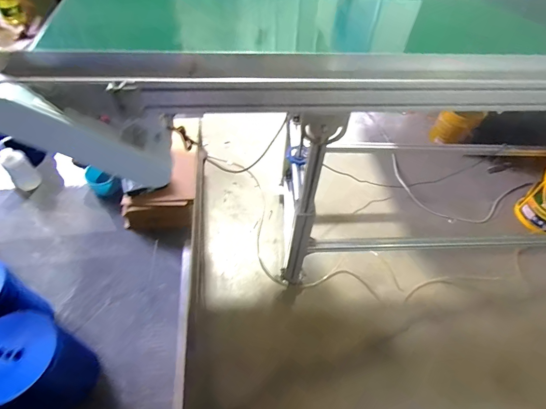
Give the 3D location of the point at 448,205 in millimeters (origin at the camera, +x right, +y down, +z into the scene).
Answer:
(1029, 7, 1904)

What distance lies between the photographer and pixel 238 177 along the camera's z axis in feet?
6.094

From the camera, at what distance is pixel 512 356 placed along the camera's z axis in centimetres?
151.4

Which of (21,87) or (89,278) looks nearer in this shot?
(21,87)

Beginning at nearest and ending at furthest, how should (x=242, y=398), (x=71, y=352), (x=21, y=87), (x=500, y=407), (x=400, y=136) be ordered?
(x=21, y=87), (x=71, y=352), (x=242, y=398), (x=500, y=407), (x=400, y=136)

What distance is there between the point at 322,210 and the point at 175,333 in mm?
1018

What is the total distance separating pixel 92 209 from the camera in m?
1.251

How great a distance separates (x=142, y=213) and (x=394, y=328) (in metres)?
1.145

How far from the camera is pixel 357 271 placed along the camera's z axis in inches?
62.80

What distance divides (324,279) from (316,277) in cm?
3.7

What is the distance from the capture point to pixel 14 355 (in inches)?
27.54

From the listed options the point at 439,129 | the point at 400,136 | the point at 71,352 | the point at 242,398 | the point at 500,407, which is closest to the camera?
the point at 71,352

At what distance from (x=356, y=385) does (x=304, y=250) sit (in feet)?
1.852

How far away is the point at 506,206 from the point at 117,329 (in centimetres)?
203.4

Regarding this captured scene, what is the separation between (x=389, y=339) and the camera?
1.413 meters

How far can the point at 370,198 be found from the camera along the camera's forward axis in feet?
5.849

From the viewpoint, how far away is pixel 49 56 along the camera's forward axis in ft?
2.300

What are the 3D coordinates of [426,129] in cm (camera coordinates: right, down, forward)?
(112.2, -55.2, 237.3)

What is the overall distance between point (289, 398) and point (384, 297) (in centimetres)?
62.6

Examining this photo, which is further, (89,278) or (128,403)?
(89,278)

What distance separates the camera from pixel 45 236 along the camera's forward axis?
116.3 centimetres

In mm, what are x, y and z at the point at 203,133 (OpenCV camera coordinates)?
(-408, -419, 1966)

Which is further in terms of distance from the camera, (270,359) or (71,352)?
(270,359)
